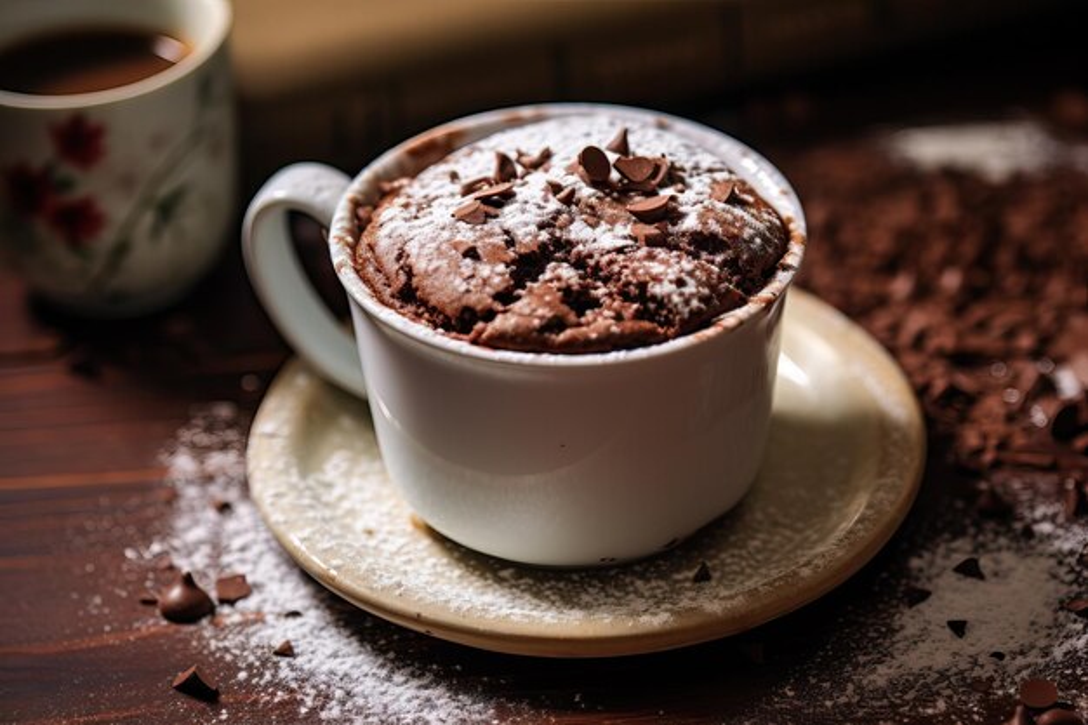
Out of the chocolate mug cake at <570, 237> and the beige saucer at <635, 604>, which has the greater longest dimension? Answer in a sentence.
That would be the beige saucer.
Exceeds 6.7 cm in width: the white mug at <536, 407>?
yes
5.4 cm of clearance, enough for the mug handle at <291, 275>?
yes
From end to end, how long is the mug rim at <537, 113>? Tell me briefly.
9.9 cm or so.
Is the white mug at <536, 407> farther from the camera than the mug rim at <537, 113>, or is it the other way around? Answer in a sentence.
The mug rim lies farther out.
